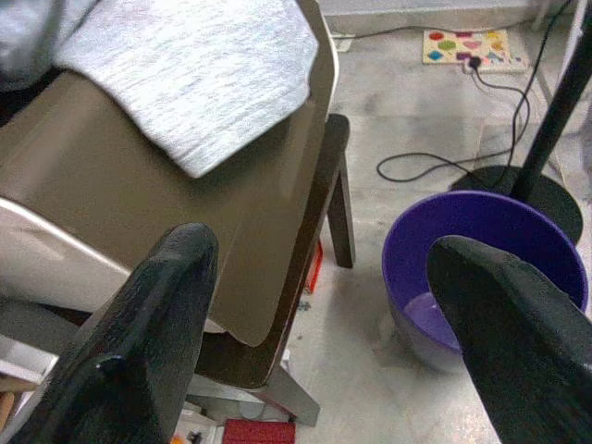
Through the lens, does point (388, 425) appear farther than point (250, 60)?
Yes

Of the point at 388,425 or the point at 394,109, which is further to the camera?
the point at 394,109

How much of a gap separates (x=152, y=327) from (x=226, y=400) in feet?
2.579

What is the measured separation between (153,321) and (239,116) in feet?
0.533

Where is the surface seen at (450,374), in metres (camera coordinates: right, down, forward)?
(0.301, 0.305, 0.743)

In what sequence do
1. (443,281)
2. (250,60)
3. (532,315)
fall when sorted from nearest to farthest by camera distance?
(532,315) → (443,281) → (250,60)

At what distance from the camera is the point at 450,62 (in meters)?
1.239

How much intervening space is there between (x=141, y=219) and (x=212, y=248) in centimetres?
11.4

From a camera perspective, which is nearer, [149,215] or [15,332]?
[149,215]

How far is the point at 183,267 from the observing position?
0.075 metres

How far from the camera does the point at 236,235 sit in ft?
0.832

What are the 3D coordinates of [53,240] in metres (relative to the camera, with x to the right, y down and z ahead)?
(-0.110, 0.009, 0.169)

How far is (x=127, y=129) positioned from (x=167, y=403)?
154 mm

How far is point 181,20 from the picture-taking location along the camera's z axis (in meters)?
0.203

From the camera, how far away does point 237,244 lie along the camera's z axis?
255 mm

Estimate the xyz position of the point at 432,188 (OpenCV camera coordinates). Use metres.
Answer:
(0.355, -0.085, 0.995)

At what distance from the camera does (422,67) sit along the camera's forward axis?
1.254 meters

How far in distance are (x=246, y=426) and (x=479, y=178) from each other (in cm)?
79.4

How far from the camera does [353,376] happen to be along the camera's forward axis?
77.8 centimetres

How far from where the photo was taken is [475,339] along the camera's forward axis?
0.268ft

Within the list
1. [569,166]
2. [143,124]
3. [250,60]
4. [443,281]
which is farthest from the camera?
[569,166]

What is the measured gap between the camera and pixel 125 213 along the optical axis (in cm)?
18.6

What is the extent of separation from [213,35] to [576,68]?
0.638 m
